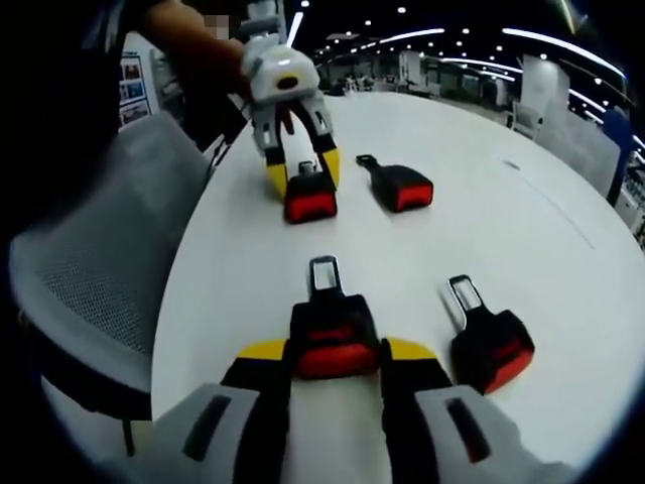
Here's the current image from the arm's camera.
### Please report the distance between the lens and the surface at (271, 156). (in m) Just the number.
0.227

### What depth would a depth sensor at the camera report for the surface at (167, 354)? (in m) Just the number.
0.119

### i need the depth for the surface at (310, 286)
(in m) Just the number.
0.154

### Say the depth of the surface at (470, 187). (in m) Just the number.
0.242

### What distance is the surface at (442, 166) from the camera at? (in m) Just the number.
0.287

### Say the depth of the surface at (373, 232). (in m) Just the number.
0.194

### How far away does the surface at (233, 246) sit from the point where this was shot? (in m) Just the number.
0.200

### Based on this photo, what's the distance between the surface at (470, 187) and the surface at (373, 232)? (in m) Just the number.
0.178

